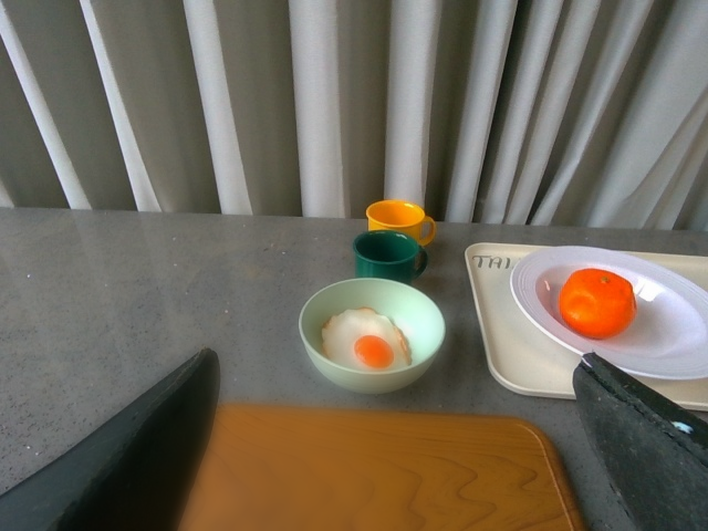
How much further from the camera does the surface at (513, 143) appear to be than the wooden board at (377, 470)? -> 27.6 cm
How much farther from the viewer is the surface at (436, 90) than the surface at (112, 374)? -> 17.7 cm
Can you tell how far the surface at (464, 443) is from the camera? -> 33.5 cm
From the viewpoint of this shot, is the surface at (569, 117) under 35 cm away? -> no
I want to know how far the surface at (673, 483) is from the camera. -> 7.1 cm
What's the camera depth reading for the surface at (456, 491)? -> 30.2 cm
